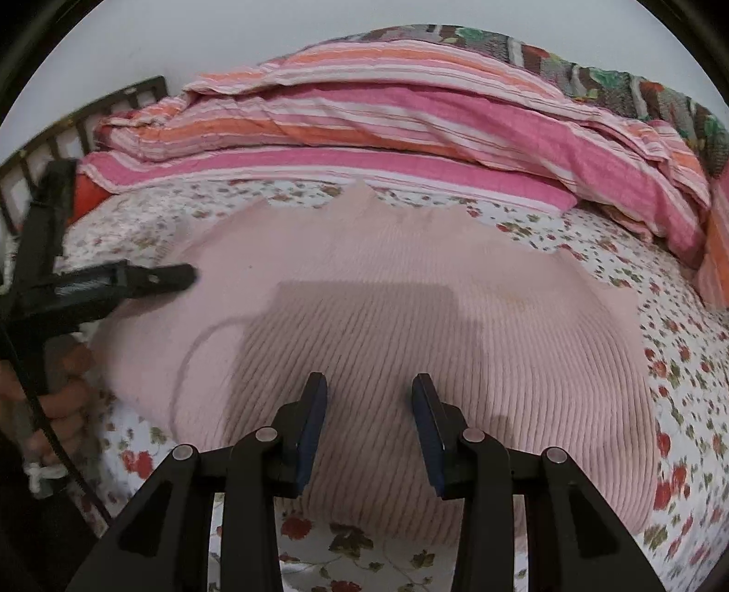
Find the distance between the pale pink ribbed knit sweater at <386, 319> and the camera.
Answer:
156 millimetres
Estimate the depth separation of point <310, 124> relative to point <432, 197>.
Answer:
63 millimetres
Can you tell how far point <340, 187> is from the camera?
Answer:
363 millimetres
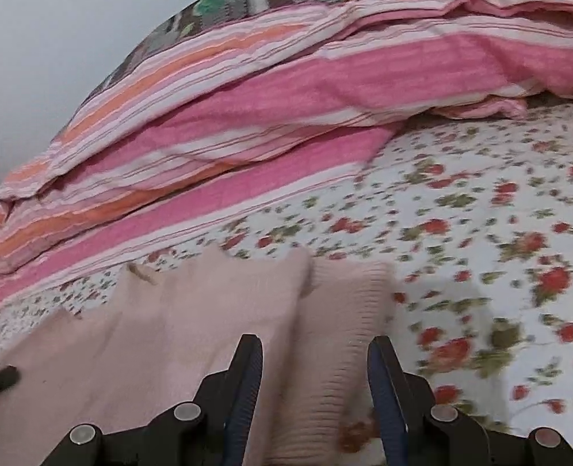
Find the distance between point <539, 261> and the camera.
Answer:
177 millimetres
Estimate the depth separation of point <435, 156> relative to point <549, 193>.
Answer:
117 millimetres
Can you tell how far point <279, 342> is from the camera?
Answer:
182 millimetres
